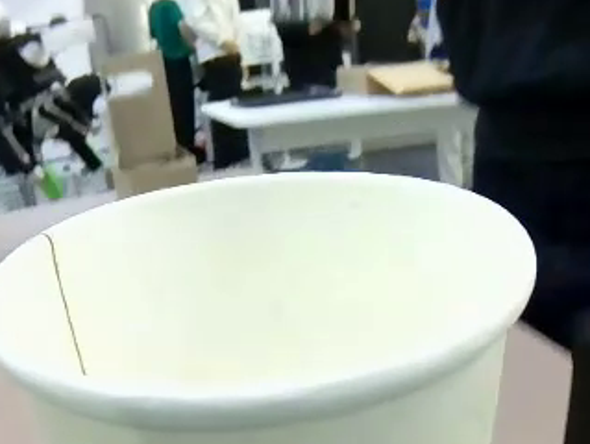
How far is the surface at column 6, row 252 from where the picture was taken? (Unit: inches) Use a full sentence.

The surface at column 6, row 252 has a depth from the camera of 32.6 in.

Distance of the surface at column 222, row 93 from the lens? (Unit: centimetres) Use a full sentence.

Relative to the camera, the surface at column 222, row 93 sits at a depth of 467.0 cm.

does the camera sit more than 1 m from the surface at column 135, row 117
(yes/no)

No

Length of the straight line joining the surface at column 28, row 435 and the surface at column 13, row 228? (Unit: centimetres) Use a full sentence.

A straight line from the surface at column 28, row 435 to the surface at column 13, row 228 would be 61.5 cm long.

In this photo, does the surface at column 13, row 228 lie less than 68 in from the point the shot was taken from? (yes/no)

Yes

